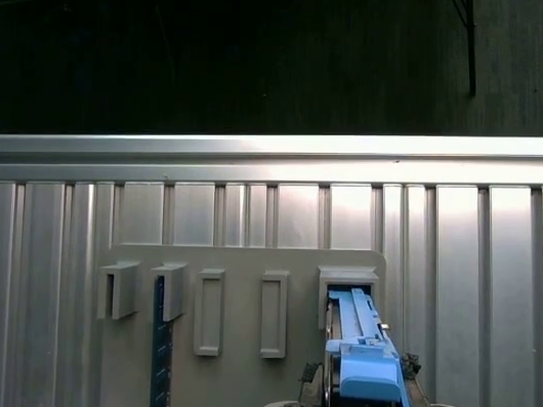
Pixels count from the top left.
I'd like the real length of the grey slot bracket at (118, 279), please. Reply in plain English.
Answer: I'd guess 37 mm.
